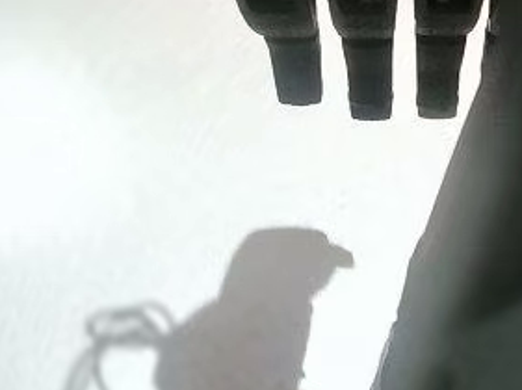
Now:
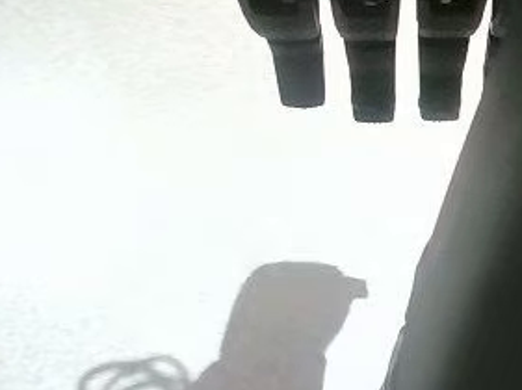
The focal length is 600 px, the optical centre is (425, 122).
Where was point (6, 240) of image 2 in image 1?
[7, 229]
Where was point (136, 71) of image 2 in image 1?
[116, 64]
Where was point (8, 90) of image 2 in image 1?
out of view
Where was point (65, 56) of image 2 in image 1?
[47, 52]
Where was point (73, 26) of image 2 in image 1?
[51, 23]
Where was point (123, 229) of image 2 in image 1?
[115, 214]
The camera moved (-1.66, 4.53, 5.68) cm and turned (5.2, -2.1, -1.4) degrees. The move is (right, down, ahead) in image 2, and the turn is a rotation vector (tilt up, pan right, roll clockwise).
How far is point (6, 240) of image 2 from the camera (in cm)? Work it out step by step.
Same point in image 1: (7, 229)
Lens distortion: small
With the camera's turn undone = (7, 229) rotated by (-5.2, 2.1, 1.4) degrees = (28, 273)
Disparity in y = 273 - 240 = 33 px
Pixels from centre = 273 - 122 = 151 px
Depth = (focal length * move down - pixels from centre * move ahead) / disparity = (600 * 4.53 - 151 * 5.68) / 33 = (2718 - 857.68) / 33 = 1860.32 / 33 = 56.4 cm
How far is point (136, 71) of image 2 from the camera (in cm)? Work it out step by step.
Same point in image 1: (116, 64)
Lens distortion: small
With the camera's turn undone = (116, 64) rotated by (-5.2, 2.1, 1.4) degrees = (146, 112)
Disparity in y = 112 - 71 = 41 px
Pixels from centre = 112 - 122 = -10 px
Depth = (focal length * move down - pixels from centre * move ahead) / disparity = (600 * 4.53 - (-10) * 5.68) / 41 = (2718 - (-56.8)) / 41 = 2774.8 / 41 = 67.7 cm
